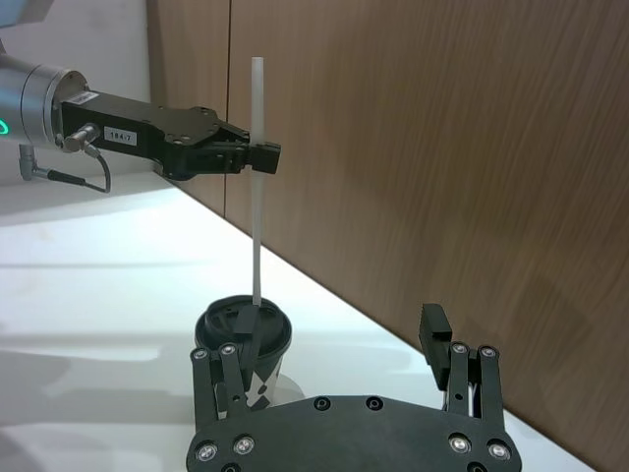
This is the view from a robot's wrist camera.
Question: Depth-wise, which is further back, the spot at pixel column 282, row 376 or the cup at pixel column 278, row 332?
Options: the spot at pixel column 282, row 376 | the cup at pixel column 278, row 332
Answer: the spot at pixel column 282, row 376

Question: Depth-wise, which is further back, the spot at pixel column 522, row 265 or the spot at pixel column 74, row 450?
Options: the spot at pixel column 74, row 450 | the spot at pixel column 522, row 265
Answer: the spot at pixel column 522, row 265

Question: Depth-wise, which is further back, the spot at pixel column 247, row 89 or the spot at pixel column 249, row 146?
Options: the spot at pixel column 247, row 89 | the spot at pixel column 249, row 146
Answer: the spot at pixel column 247, row 89

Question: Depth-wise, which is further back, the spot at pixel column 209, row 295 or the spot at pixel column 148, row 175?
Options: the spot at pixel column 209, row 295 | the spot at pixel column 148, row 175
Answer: the spot at pixel column 148, row 175

